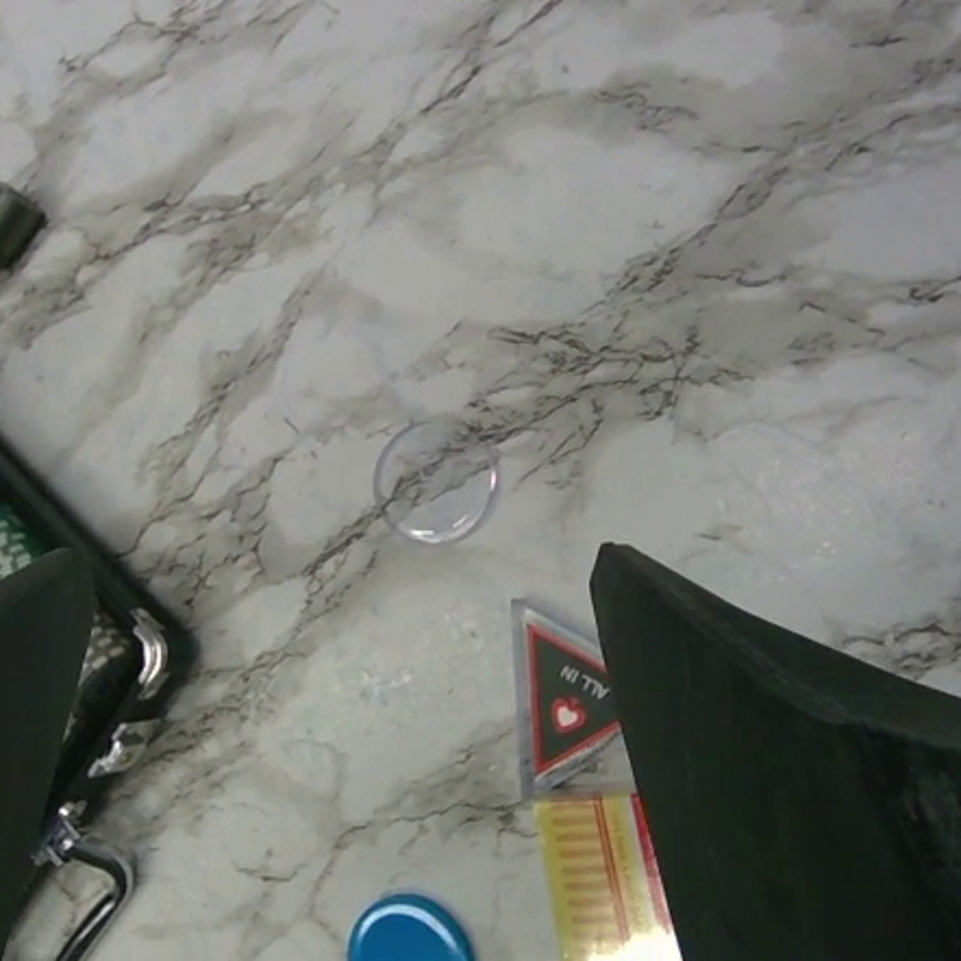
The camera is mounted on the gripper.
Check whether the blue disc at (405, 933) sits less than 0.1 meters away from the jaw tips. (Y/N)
N
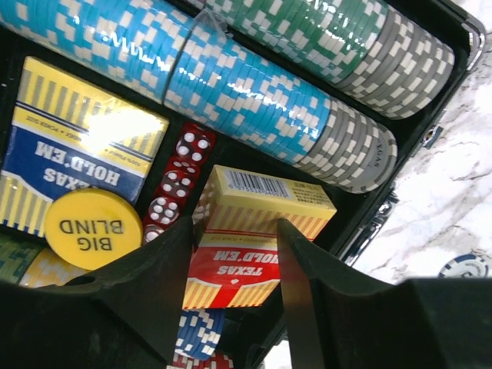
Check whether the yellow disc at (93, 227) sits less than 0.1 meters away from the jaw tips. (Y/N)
Y
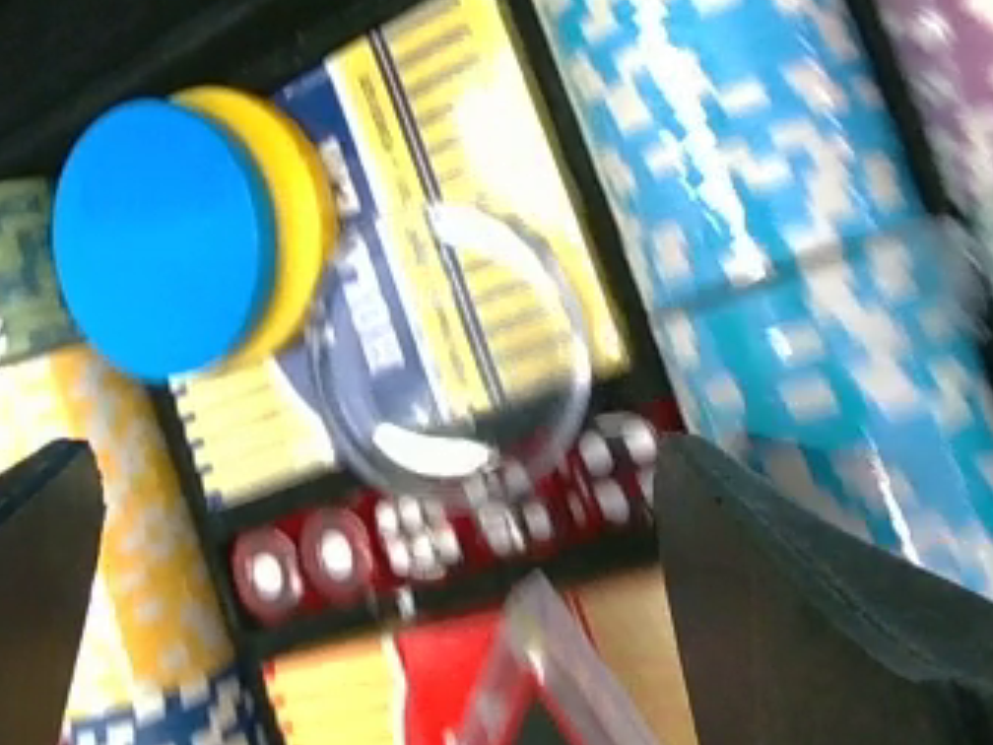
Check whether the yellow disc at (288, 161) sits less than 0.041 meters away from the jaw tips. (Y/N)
N
